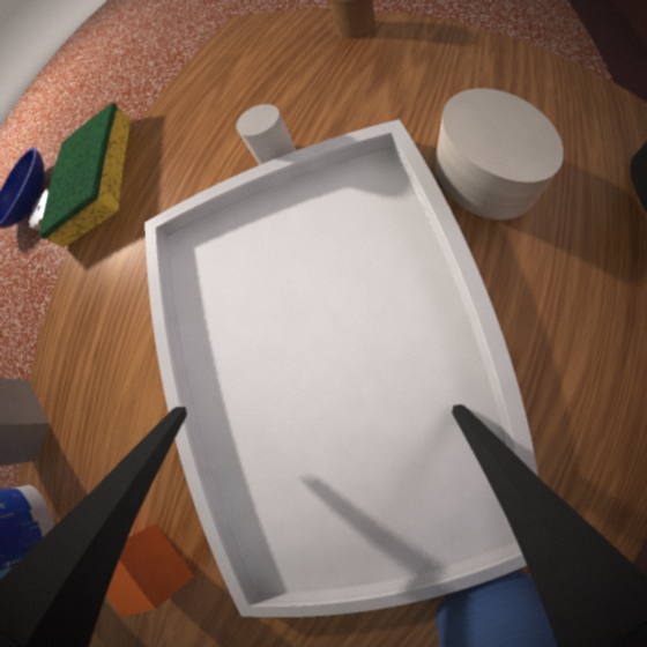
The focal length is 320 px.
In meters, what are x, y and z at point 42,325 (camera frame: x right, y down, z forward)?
(-0.208, 0.001, 0.173)

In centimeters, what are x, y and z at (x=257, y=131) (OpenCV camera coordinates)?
(-2.9, -8.3, 11.9)

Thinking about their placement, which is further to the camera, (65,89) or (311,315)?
(65,89)

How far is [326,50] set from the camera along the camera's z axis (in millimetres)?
162

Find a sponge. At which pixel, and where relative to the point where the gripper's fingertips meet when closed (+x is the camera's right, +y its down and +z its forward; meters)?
(87, 177), offset (-0.149, -0.125, 0.040)

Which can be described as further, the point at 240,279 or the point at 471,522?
the point at 240,279

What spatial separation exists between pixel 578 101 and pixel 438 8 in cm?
13.6

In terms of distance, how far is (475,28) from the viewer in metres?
0.145

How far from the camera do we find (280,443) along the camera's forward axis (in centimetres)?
12.3

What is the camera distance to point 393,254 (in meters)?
0.127

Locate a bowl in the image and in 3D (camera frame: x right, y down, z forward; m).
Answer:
(27, 192), at (-0.264, -0.117, 0.181)

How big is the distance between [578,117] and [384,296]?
17.3 cm

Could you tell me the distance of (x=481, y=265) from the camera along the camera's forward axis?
0.400 ft

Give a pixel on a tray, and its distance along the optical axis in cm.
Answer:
(334, 380), 12.3 cm

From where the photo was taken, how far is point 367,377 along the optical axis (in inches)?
4.76

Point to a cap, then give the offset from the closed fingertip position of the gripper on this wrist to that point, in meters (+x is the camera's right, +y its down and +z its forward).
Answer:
[265, 133], offset (-0.024, -0.114, 0.009)

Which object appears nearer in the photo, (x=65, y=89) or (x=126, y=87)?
(x=126, y=87)

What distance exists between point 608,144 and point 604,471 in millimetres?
179

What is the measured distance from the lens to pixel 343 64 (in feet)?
0.513

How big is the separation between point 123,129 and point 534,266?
277 mm

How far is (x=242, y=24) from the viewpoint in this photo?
191 millimetres

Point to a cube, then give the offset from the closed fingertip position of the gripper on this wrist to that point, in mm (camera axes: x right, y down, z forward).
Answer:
[147, 573], offset (-81, 85, -9)

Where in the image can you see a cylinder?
[496, 153]
